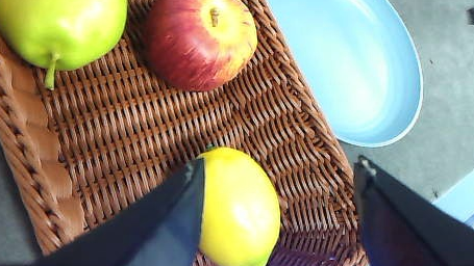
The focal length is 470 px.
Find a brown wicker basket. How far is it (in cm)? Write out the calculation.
Position in the image: (89, 144)
Edge pixels: (7, 161), (289, 51)
Size in the image = √((289 - 7)² + (161 - 51)²) = 303 px
True size ≈ 19.5 cm
Distance from the camera = focal length × true size / size in the image = 470 × 19.5 / 303 = 30.2 cm
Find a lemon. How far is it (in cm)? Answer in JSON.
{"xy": [242, 206], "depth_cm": 10.0}
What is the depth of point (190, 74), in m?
0.30
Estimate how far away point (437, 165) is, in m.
0.49
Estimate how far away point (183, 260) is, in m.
0.08
